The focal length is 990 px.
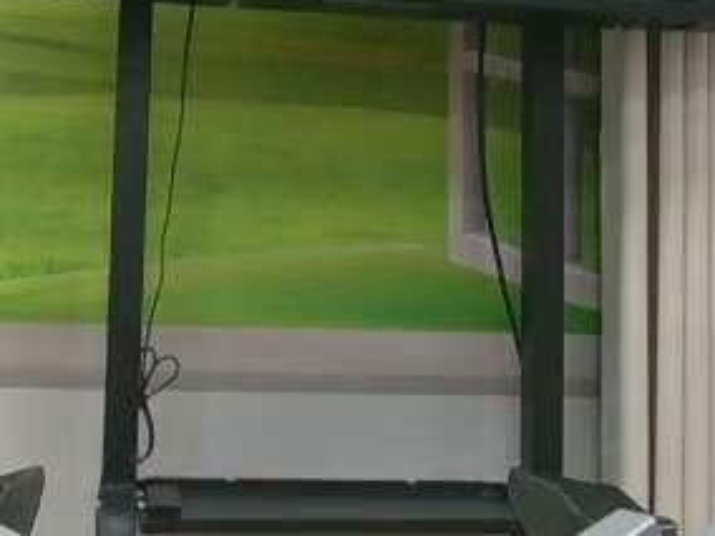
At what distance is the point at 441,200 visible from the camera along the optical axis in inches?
53.57

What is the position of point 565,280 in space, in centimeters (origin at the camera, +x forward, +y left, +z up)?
(126.1, -25.2, -1.6)

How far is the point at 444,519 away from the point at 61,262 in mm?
586

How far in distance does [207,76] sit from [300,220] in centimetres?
22.9

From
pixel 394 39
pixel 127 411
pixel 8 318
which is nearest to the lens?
pixel 127 411

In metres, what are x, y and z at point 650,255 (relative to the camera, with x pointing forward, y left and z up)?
(1.276, -0.359, 0.016)

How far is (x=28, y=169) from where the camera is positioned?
1252 millimetres

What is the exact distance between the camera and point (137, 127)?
1.141 meters

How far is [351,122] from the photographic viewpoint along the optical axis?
52.76 inches

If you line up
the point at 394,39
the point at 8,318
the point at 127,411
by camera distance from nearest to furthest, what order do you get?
the point at 127,411
the point at 8,318
the point at 394,39

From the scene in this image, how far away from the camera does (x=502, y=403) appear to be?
4.481ft

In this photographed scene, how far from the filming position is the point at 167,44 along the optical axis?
1.290m

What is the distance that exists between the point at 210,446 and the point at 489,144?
556 millimetres

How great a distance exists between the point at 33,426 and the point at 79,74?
1.537 ft

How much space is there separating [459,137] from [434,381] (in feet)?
1.093

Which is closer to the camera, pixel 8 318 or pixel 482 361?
pixel 8 318

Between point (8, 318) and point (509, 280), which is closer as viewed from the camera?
point (8, 318)

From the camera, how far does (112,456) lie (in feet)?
3.671

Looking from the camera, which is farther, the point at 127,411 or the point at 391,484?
the point at 391,484

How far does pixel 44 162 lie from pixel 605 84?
2.431 ft

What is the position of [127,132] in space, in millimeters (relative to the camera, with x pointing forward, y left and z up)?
(1140, 273, 161)

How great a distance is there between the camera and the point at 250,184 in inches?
51.53

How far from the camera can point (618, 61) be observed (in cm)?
129.3
